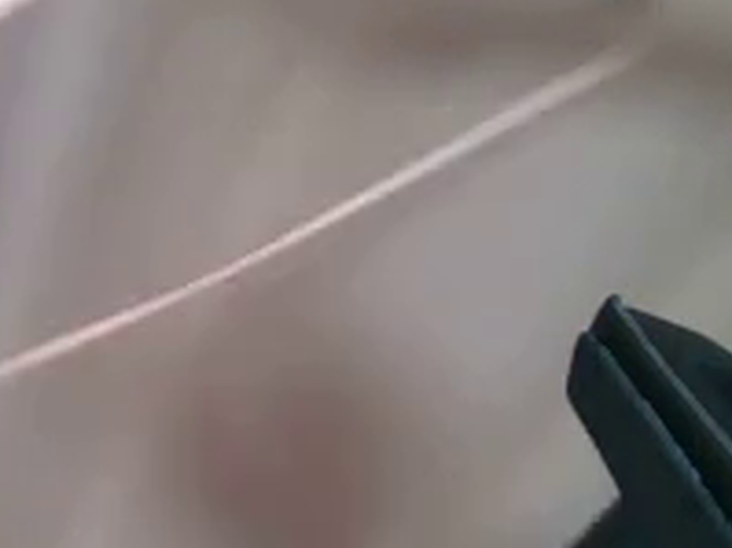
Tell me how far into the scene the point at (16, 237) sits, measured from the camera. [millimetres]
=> 575 millimetres, roughly.
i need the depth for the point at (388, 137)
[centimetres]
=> Looks like 55.1 centimetres.
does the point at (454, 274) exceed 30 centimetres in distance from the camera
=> Yes.
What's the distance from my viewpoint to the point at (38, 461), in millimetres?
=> Somewhere near 696 millimetres.
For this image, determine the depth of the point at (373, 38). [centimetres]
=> It's roughly 51.6 centimetres from the lens.
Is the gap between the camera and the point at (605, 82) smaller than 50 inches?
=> Yes.
